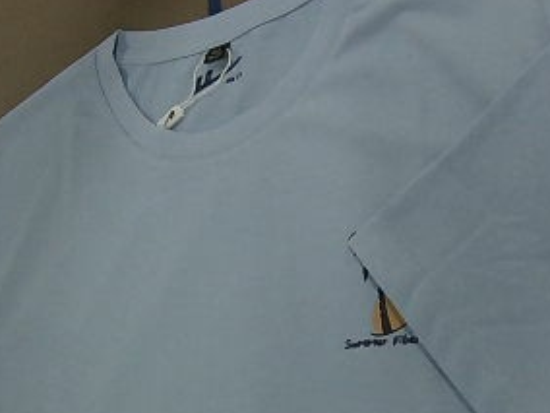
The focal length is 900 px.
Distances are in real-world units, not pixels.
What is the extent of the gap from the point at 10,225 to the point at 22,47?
14.3 centimetres

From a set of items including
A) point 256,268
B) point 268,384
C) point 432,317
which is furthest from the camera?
point 256,268

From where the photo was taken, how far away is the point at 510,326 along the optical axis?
0.402 metres

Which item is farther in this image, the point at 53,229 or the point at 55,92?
the point at 55,92

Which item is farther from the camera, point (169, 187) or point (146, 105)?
point (146, 105)

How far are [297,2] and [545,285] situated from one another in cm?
23.8

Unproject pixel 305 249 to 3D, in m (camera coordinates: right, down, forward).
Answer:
(0.016, 0.023, 0.480)

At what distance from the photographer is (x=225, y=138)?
0.537 meters

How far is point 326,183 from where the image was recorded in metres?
0.488

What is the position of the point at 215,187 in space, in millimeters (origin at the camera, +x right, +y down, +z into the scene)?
(-34, -11, 529)

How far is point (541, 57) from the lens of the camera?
444 millimetres

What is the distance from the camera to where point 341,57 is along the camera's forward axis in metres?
0.512

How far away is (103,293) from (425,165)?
0.214 meters

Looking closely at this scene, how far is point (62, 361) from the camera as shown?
1.787ft

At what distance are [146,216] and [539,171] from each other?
0.240 meters

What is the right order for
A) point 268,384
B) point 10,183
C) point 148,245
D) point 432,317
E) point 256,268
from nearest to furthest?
point 432,317 < point 268,384 < point 256,268 < point 148,245 < point 10,183

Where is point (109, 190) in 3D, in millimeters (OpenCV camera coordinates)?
(-105, -9, 575)

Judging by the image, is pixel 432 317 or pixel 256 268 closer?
pixel 432 317

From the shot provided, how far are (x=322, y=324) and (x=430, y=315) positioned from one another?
60 millimetres

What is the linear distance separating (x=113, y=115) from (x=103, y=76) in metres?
0.033

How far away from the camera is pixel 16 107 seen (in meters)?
0.655

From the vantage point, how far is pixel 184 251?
524 mm

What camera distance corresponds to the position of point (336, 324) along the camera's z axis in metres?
0.453
